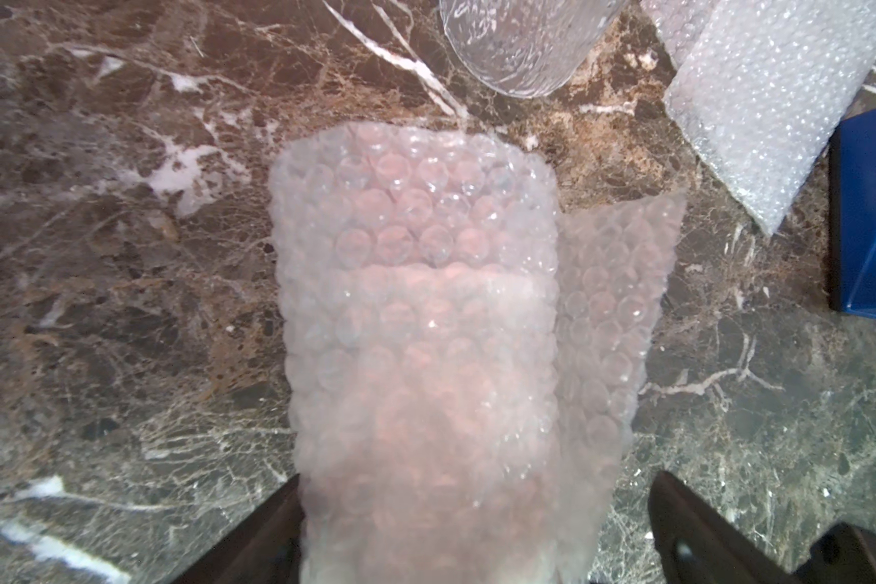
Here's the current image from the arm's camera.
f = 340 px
How far must the jaws travel forward to reach the level of the bubble wrap sheet @ [769, 79]?
Answer:
8.9 inches
For alignment with the bubble wrap sheet @ [769, 79], how much vertical motion in the tool frame does the gripper need?
Answer:
4.2 inches up
Quick one: lateral offset from the jaws to the bubble wrap sheet @ [769, 79]?
Answer:
8.3 inches right
